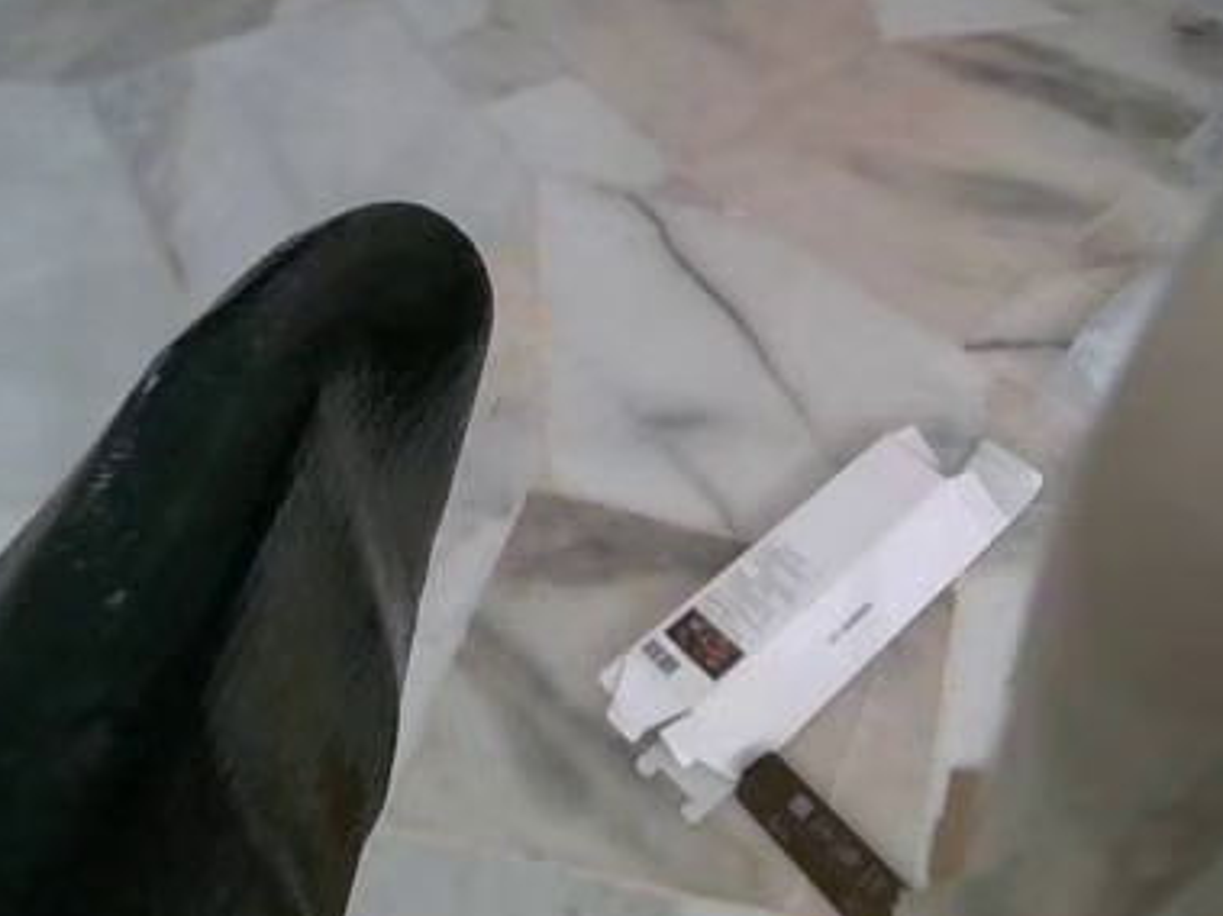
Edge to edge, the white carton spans 11 cm.
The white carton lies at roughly 81 cm from the camera.
